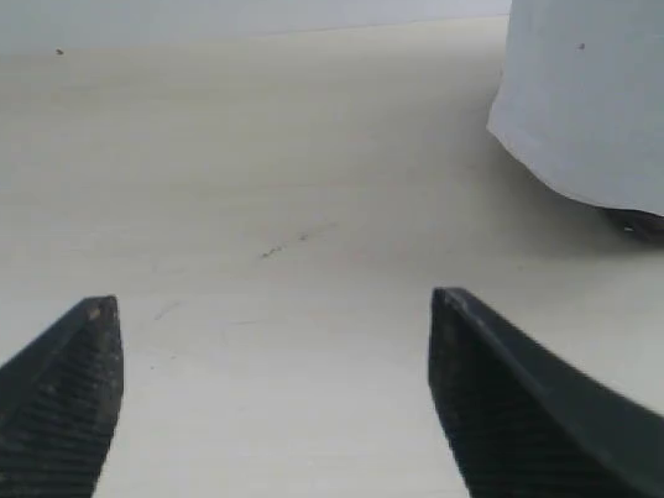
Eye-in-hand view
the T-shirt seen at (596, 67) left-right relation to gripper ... Right
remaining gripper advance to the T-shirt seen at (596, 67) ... 21.4 centimeters
